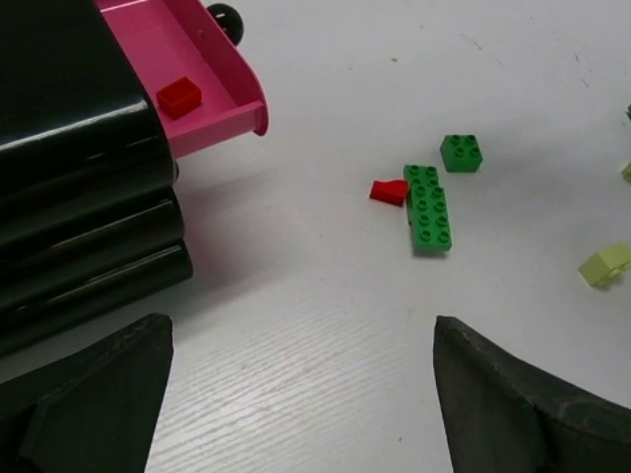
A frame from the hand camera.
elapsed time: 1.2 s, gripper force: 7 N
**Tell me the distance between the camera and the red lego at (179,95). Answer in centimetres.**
34.5 cm

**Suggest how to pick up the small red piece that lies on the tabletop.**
Pinch it gently by its sides

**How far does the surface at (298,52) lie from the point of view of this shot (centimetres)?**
59.1 cm

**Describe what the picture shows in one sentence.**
A gripper is held over a pale tabletop scattered with small toy bricks, beside a glossy black object with an open pink drawer.

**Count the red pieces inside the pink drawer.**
Just one

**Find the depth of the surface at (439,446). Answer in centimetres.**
37.8 cm

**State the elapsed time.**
The elapsed time is 1.2 s.

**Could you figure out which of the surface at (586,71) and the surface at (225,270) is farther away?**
The surface at (586,71)

